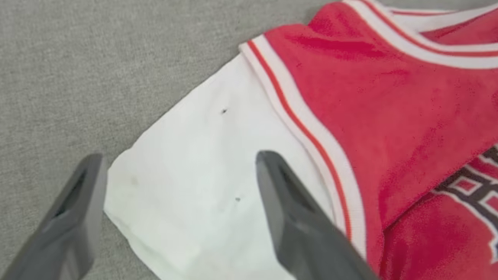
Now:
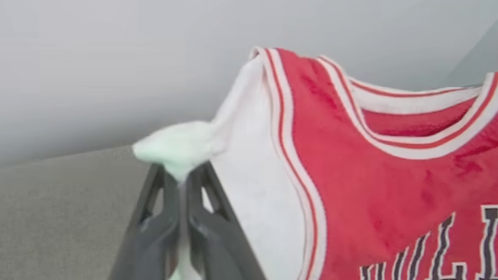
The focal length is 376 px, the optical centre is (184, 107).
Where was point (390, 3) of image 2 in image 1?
out of view
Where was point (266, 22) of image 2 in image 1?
out of view
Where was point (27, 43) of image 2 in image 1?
out of view
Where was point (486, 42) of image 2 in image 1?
out of view
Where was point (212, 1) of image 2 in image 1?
out of view
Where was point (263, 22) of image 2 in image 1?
out of view
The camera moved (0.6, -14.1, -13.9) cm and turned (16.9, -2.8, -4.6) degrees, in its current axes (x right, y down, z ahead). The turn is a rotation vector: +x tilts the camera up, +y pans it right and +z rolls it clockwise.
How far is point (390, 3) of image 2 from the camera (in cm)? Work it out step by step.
In image 1: out of view, so can't triangulate
Depth by eye ≈ 51.6 cm
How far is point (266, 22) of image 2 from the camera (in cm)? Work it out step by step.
In image 1: out of view, so can't triangulate
Depth by eye ≈ 48.4 cm
